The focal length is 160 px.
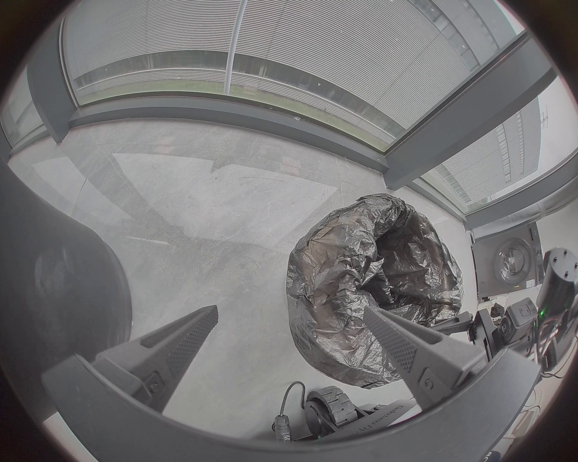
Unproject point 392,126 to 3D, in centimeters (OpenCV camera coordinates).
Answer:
(42.0, -42.8, 48.4)

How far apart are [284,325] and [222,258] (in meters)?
0.197

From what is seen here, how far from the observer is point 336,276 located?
0.416 feet

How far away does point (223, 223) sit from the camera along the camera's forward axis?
331 millimetres

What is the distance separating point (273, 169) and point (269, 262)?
250 mm

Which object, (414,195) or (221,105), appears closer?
(221,105)

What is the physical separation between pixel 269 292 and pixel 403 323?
11.43 inches

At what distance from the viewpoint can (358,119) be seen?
0.503 m

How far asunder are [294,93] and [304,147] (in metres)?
0.189

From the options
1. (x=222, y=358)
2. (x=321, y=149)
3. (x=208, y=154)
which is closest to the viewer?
(x=222, y=358)

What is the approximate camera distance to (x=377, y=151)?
0.560 meters

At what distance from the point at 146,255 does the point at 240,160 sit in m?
0.325

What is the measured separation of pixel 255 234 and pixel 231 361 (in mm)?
280

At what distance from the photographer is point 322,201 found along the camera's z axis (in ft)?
1.433

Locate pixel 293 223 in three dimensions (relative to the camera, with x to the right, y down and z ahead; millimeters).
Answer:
(12, -20, 387)

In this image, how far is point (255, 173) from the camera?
15.47 inches

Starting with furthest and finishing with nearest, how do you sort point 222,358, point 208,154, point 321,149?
point 321,149 > point 208,154 > point 222,358

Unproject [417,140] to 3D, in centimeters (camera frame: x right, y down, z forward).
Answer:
(46.8, -33.0, 41.4)

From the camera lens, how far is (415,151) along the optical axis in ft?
1.408

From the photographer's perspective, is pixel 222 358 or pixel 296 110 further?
pixel 296 110

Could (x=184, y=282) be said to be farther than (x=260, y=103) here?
No

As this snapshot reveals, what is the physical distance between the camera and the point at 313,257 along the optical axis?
0.492 ft

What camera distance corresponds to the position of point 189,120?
374mm
